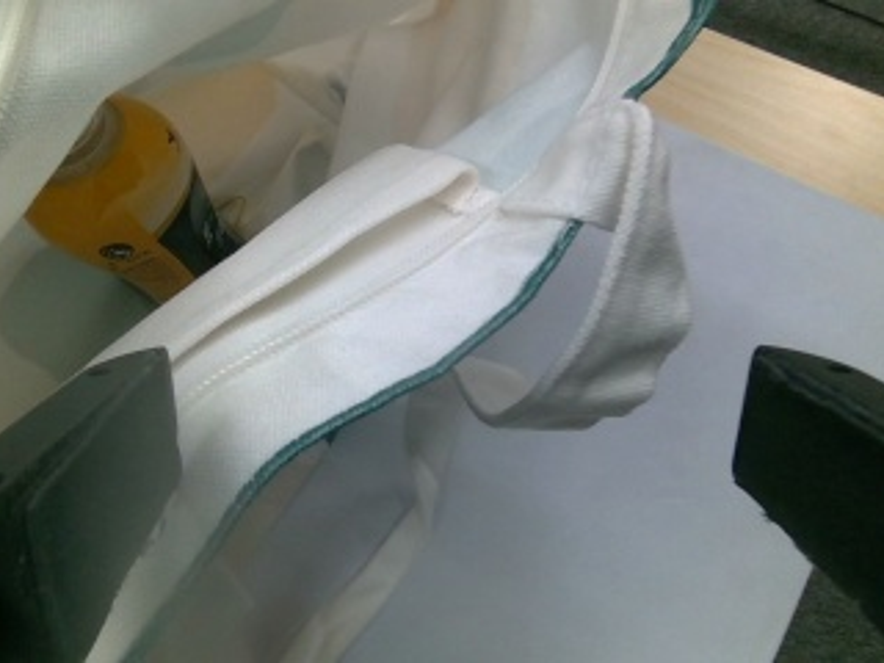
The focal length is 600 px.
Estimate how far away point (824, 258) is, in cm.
30.3
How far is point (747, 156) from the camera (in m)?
0.328
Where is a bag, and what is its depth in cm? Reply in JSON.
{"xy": [443, 225], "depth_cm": 11.9}
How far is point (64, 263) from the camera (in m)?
0.335
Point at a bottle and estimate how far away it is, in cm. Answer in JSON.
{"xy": [122, 208], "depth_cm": 19.8}
